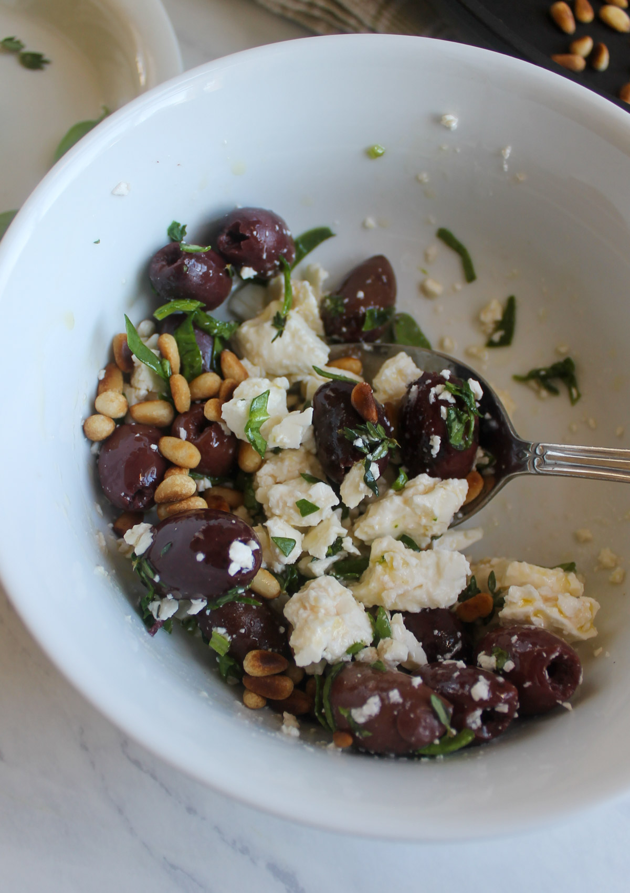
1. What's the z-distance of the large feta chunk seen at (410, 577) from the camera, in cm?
It's 17.7 centimetres away.
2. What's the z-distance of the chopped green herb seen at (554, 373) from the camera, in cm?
It's 20.9 centimetres away.
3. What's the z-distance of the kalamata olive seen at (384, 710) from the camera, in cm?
It's 15.8 centimetres away.
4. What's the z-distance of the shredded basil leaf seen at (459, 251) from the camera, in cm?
It's 21.1 centimetres away.
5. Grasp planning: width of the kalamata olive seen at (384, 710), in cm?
Maybe 1.5 centimetres.
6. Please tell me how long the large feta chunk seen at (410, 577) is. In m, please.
My estimate is 0.022 metres.
